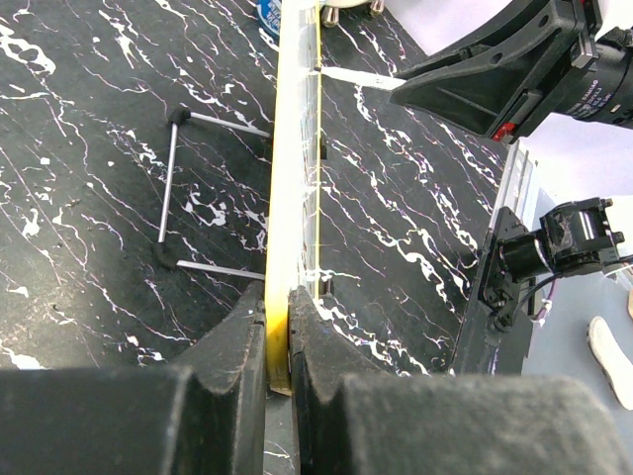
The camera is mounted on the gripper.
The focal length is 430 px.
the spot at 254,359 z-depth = 8.4 cm
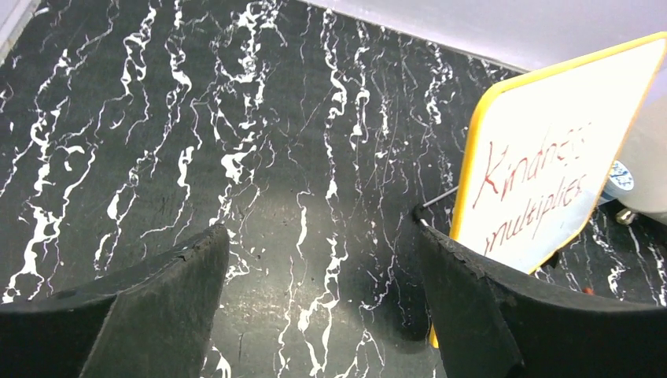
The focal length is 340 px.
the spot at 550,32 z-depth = 66.6 cm
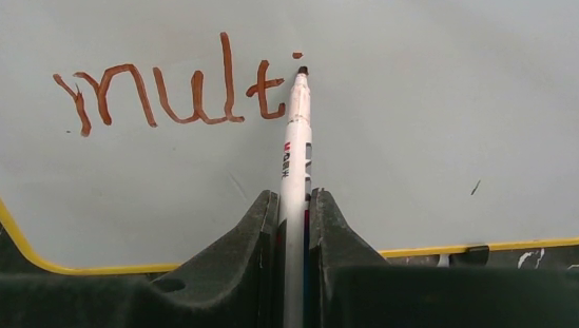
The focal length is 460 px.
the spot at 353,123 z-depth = 20.9 cm
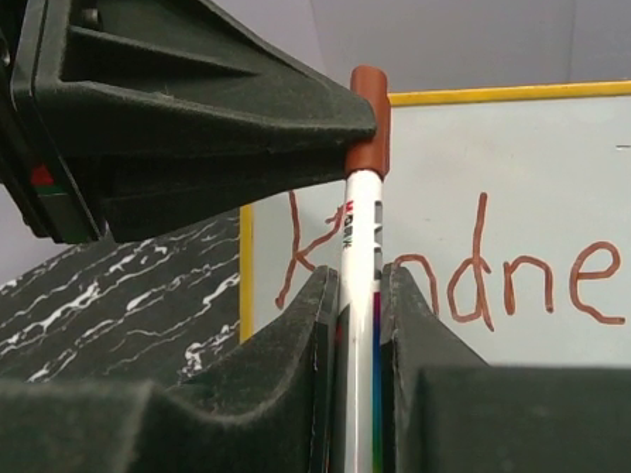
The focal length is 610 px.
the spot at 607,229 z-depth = 24.3 cm
